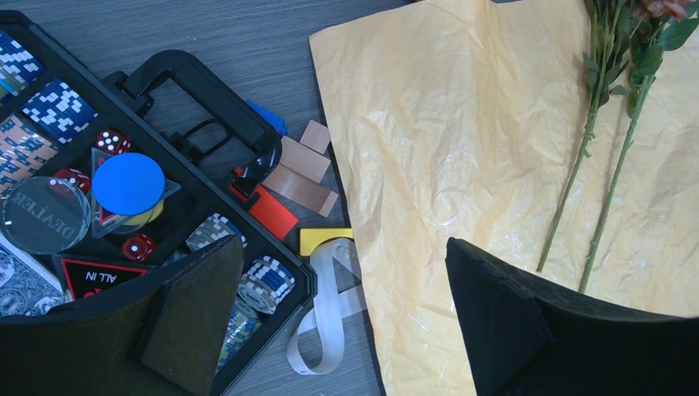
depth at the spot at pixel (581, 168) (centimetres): 40
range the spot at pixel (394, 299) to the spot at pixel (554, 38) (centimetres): 34
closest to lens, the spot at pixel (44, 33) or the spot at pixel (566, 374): spot at pixel (566, 374)
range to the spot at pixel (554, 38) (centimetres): 40
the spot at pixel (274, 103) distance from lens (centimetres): 35
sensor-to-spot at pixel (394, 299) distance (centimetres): 34
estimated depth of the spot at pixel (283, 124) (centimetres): 33
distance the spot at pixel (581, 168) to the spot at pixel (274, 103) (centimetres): 34
